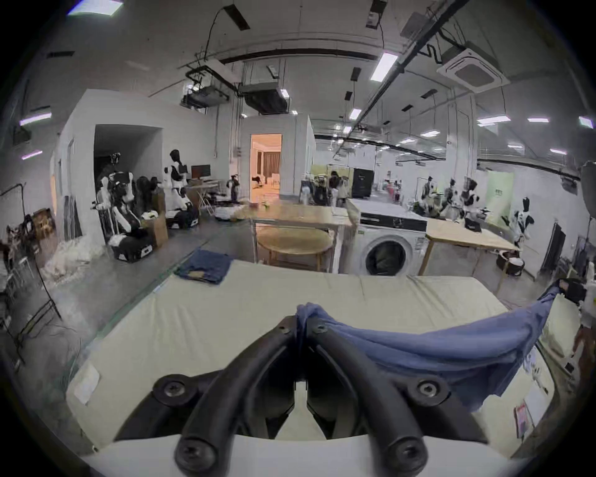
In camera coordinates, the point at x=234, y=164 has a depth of 5469 mm.
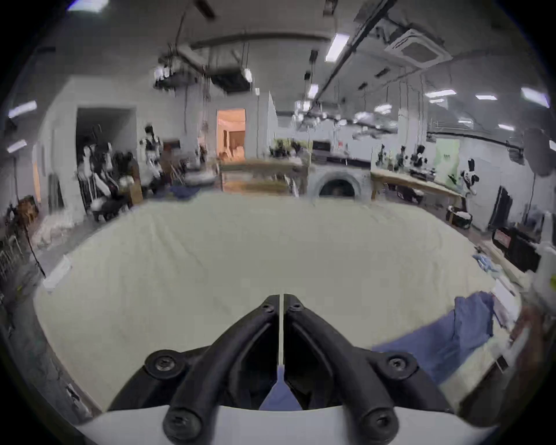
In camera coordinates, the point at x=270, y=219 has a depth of 616 mm.
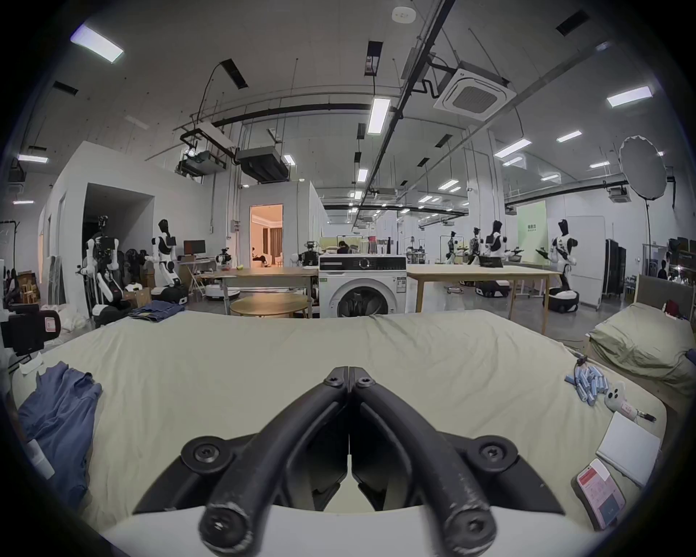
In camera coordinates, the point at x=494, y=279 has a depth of 1324 mm.
